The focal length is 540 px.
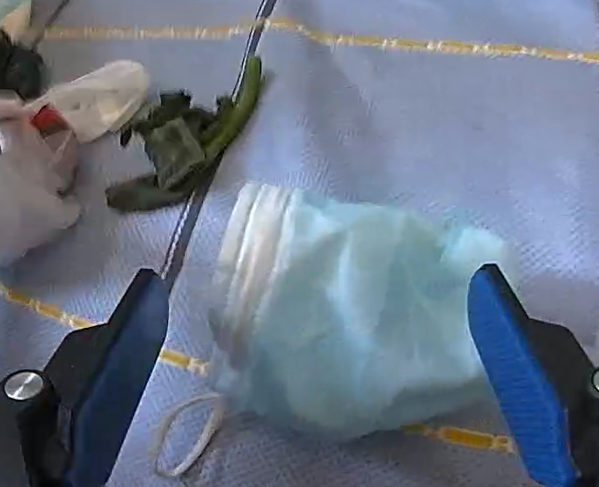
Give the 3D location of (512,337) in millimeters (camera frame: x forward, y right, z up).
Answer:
(93, 38, -18)

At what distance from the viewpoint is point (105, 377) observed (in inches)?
3.38

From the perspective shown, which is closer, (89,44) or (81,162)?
(81,162)

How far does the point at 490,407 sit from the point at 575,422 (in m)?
0.08

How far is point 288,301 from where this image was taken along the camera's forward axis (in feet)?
0.45

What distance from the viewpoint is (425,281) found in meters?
0.14

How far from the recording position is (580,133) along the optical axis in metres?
0.18

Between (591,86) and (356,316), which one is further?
(591,86)

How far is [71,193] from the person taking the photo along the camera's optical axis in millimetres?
229

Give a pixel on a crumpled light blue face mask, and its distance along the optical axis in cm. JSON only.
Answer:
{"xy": [357, 324], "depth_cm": 13.4}

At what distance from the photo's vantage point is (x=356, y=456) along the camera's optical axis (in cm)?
15.6

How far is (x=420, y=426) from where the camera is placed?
0.505 feet

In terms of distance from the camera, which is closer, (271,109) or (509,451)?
(509,451)

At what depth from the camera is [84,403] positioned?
79mm

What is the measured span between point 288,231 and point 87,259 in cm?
11.4

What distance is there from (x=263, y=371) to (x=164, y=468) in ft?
0.21

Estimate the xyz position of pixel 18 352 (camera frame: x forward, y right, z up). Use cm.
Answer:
(20.2, -11.6, -5.0)

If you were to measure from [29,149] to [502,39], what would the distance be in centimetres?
20.4
